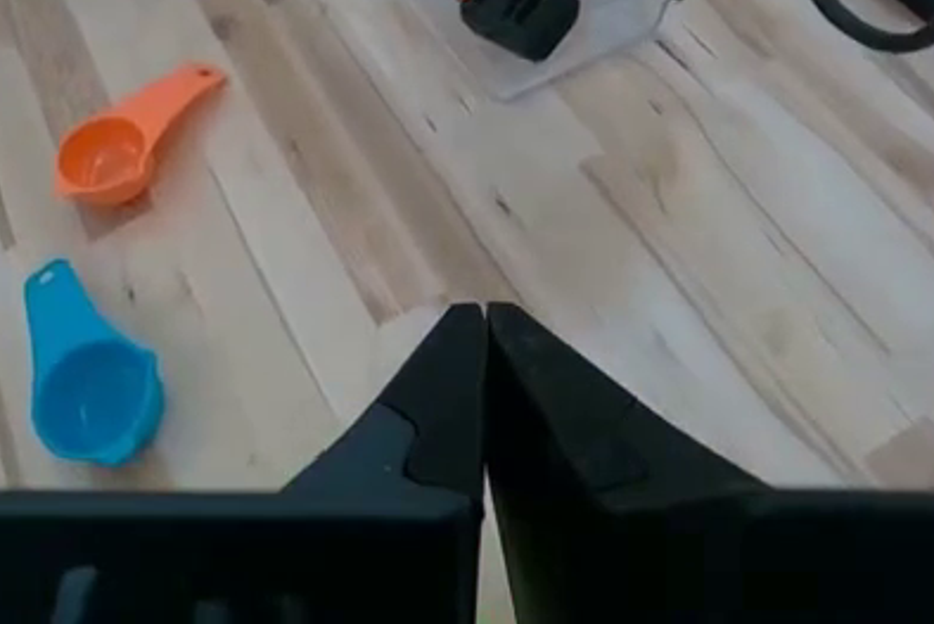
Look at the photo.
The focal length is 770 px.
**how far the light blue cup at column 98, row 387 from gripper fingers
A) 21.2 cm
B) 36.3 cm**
B) 36.3 cm

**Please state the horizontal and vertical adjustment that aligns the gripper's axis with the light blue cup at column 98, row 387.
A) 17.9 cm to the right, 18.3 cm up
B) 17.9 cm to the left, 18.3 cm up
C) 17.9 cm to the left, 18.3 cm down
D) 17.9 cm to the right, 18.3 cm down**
C) 17.9 cm to the left, 18.3 cm down

